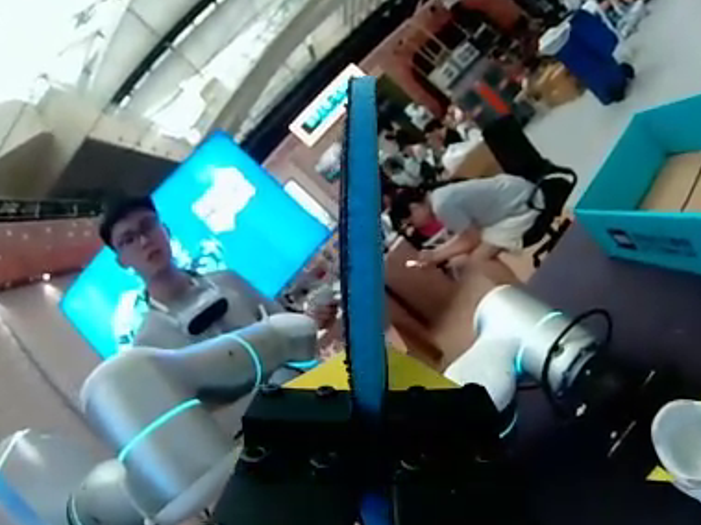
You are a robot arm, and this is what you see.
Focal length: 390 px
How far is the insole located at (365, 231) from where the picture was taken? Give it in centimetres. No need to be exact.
9 centimetres.
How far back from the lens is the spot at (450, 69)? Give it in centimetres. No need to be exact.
500 centimetres.
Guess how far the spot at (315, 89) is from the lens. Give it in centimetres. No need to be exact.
669 centimetres.
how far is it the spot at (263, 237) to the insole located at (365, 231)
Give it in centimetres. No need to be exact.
146 centimetres.
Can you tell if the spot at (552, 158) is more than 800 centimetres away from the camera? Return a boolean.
False
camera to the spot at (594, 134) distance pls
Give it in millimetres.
2856 millimetres.
